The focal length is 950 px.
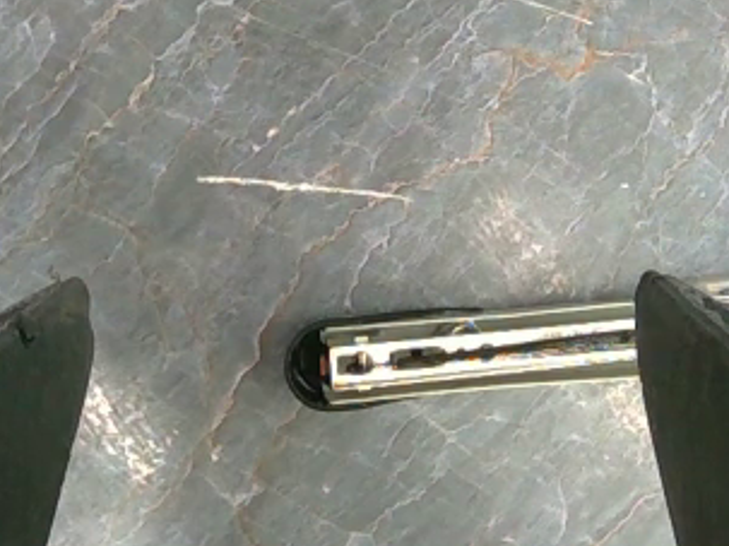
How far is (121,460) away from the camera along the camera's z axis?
298mm

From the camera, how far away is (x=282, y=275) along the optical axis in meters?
0.30

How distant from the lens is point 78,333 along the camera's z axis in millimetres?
147

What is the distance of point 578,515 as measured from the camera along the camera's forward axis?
0.32 m

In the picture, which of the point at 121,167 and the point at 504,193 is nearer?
the point at 121,167

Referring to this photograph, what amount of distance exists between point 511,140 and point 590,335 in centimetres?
7.0

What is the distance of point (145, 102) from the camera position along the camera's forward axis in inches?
11.65

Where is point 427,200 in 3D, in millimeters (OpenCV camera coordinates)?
(21, -24, 312)

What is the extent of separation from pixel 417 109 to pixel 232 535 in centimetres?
14.8

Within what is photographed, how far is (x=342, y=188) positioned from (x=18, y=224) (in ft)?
0.33

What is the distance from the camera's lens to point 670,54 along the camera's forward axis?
1.065 ft

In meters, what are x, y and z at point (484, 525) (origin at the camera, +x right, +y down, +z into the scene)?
(0.039, 0.082, 0.318)

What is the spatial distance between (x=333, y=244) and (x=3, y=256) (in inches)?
4.02

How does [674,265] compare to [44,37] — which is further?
[674,265]

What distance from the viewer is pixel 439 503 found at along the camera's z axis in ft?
1.03

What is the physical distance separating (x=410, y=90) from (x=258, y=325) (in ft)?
0.30

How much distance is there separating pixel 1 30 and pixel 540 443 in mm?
219

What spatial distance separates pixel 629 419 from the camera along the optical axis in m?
0.33

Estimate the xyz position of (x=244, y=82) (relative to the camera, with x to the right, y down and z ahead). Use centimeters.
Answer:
(-3.9, -6.1, 30.1)

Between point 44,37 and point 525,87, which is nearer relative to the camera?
point 44,37

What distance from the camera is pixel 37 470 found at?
0.13 meters
